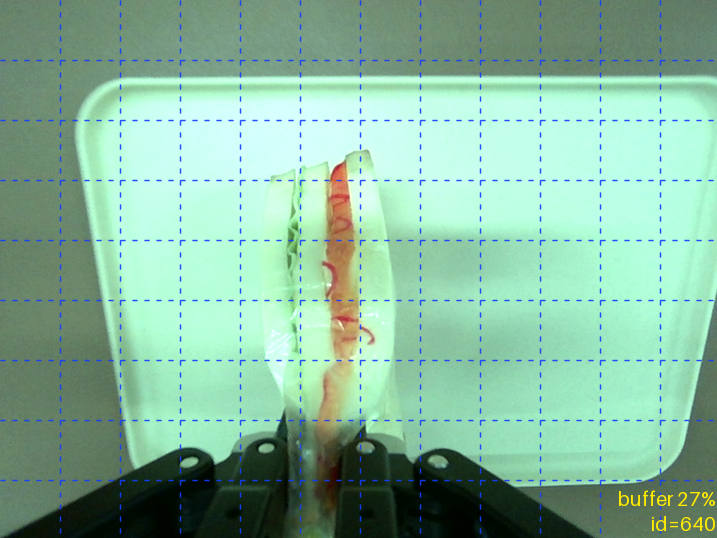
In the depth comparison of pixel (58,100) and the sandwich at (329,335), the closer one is the sandwich at (329,335).
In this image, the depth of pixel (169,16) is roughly 23.5cm.
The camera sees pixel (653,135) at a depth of 25.5cm.
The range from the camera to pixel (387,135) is 25.2cm.
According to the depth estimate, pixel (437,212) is 26.4cm from the camera.
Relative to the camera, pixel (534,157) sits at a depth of 25.7cm.
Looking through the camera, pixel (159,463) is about 10.9cm away.
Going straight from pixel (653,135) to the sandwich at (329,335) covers 24.0cm.
